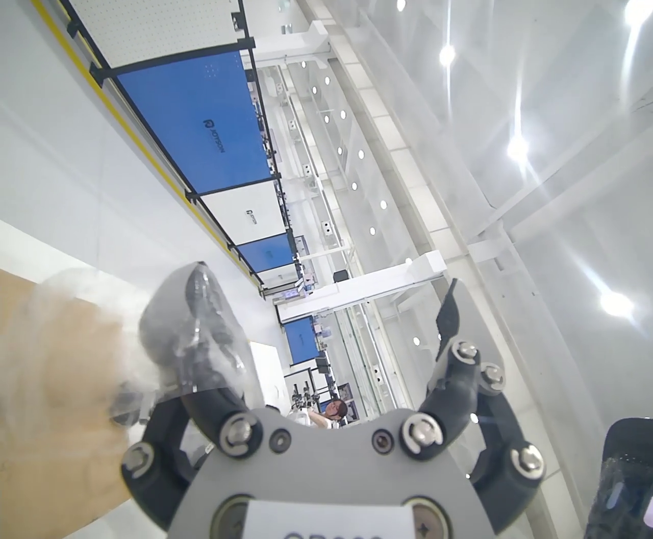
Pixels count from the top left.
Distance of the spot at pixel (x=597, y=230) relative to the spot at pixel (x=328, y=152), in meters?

6.4

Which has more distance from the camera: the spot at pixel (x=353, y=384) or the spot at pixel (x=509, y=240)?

spot at pixel (x=353, y=384)

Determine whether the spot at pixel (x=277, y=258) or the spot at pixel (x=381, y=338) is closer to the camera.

spot at pixel (x=277, y=258)

